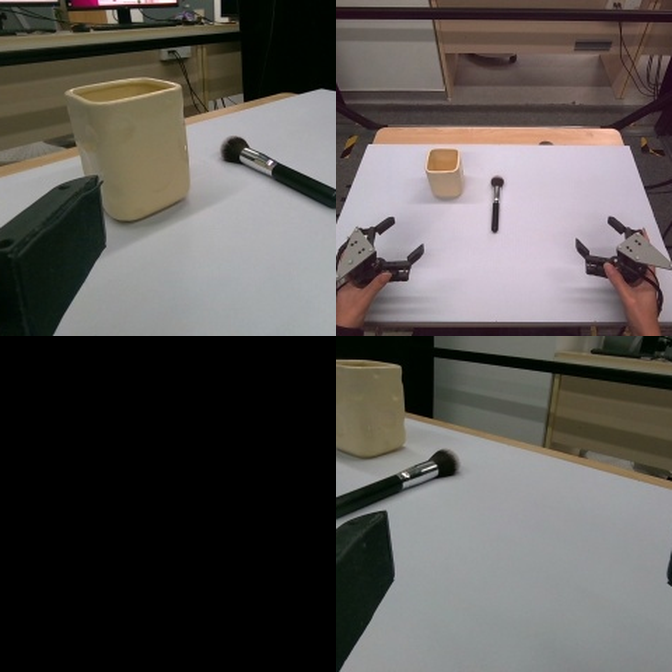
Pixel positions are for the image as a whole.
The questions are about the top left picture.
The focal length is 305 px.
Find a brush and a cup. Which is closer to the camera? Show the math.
Brush: at (280, 171), depth ≈ 31.9 cm
Cup: at (130, 146), depth ≈ 24.1 cm
Comparison: 24.1 < 31.9
Closer: cup
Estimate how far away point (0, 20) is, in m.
1.522
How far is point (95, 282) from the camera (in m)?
0.212
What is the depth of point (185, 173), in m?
0.289
